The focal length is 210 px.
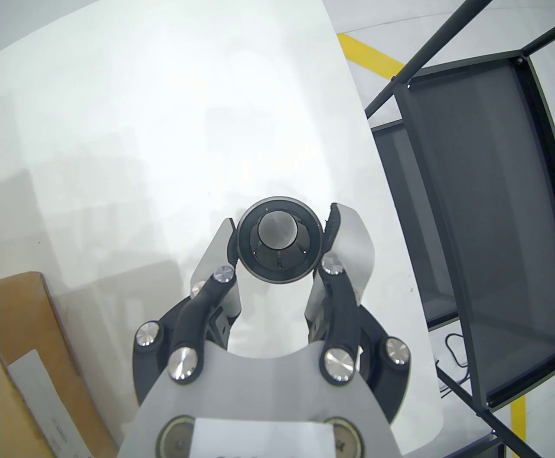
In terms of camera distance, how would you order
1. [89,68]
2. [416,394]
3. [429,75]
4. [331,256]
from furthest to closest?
[429,75] > [416,394] > [89,68] > [331,256]

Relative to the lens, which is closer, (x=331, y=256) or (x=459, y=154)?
(x=331, y=256)

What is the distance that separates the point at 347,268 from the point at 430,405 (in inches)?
11.07

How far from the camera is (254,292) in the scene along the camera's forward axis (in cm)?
19.9

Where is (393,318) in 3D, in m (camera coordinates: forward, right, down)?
(0.207, 0.129, 0.098)

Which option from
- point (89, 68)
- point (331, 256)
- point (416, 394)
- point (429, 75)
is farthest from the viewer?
point (429, 75)

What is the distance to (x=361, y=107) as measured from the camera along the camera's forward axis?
0.631 feet

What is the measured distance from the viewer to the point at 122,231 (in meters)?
0.189

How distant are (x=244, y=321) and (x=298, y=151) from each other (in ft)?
0.560

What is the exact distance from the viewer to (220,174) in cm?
19.0

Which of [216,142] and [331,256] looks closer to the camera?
[331,256]

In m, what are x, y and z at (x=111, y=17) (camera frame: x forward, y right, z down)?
(0.180, -0.155, -0.204)

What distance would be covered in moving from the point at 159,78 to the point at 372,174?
0.722 feet

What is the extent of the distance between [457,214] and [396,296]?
0.354 metres

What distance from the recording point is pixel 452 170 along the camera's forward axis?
1.353ft

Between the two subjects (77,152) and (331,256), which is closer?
(331,256)

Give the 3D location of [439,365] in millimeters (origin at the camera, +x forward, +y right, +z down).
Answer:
(834, 751, 625)

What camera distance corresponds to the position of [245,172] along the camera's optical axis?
19.1cm

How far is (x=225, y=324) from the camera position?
0.292ft

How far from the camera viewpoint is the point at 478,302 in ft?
1.364

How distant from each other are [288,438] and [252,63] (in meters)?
0.245

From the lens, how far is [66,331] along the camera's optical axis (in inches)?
7.56

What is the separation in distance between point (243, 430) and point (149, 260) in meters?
0.182
